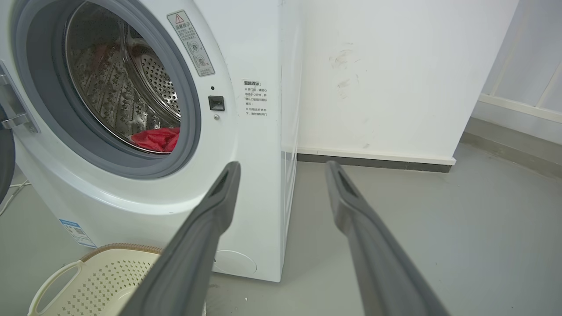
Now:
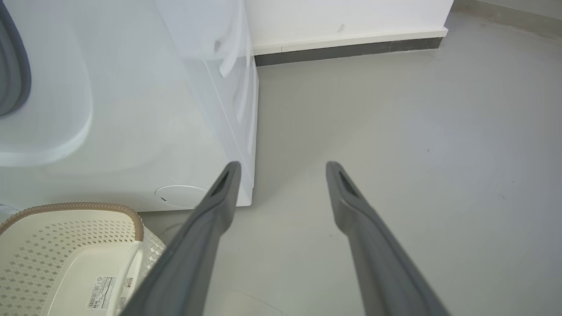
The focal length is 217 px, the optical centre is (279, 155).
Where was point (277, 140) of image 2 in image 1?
[306, 227]
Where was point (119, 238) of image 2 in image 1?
hidden
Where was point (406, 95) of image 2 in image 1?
[419, 209]
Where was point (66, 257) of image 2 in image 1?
[115, 292]
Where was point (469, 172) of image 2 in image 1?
[472, 289]
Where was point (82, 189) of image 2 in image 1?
[161, 238]
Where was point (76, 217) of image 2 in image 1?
[147, 258]
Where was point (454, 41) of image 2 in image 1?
[462, 169]
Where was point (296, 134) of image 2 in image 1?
[322, 225]
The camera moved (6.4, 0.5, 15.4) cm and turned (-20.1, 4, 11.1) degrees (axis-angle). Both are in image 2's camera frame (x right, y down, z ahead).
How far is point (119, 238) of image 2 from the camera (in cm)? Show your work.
Match in image 1: hidden, so can't triangulate
Estimated depth: about 42.9 cm
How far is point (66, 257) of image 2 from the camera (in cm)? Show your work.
Match in image 1: (115, 292)
Lens distortion: too large to triangulate
Estimated depth: about 43.8 cm
